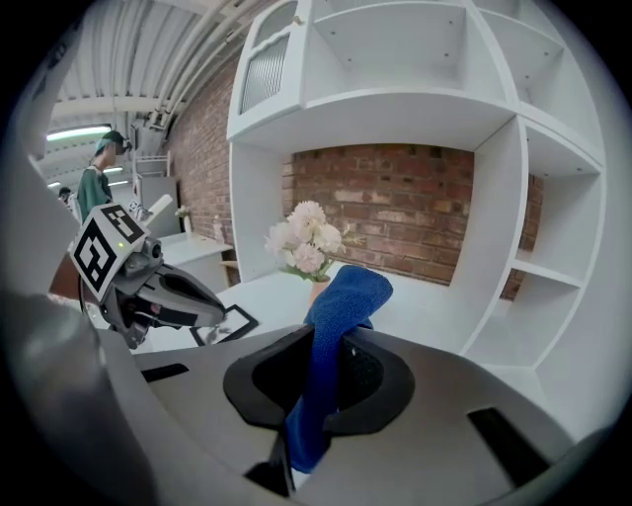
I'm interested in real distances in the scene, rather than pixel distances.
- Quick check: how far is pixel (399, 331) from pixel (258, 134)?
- 685 mm.
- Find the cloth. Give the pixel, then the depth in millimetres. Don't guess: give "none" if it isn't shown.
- (331, 336), 85 mm
